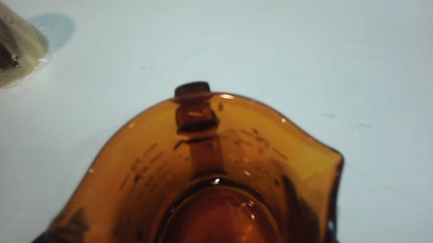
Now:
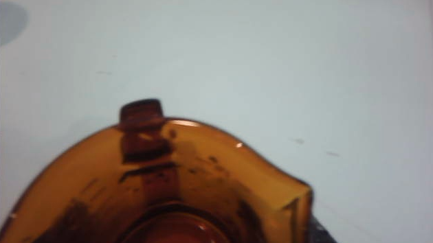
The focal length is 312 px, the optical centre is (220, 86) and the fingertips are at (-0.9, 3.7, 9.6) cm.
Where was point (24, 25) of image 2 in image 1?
[72, 31]
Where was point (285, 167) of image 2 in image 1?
[318, 138]
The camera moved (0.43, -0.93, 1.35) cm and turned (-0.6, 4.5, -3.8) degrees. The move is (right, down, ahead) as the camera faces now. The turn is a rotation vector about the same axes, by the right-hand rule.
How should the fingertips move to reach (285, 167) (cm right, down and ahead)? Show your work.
Same point in image 1: (318, 138)
Lens distortion: small
With the camera's turn undone = (318, 138) rotated by (0.6, -4.5, 3.8) degrees = (288, 139)
Disparity in y = 139 - 167 = -28 px
Pixels from centre = 139 - 86 = 53 px
Depth = (focal length * move down - pixels from centre * move ahead) / disparity = (312 * (-0.93) - 53 * 1.35) / (-28) = (-290.16 - 71.55) / (-28) = -361.71 / (-28) = 12.9 cm
Right of the camera = (x - centre x) * depth / focal length = (285 - 220) * 12.9 / 312 = 2.7 cm
Down from the camera = (y - centre y) * depth / focal length = (167 - 86) * 12.9 / 312 = 3.3 cm
From the fingertips = (right, down, depth) - fingertips = (2.7, 3.3, 12.9) - (-0.9, 3.7, 9.6) = (3.6, -0.4, 3.3) cm
Would the fingertips close on that exact spot? no
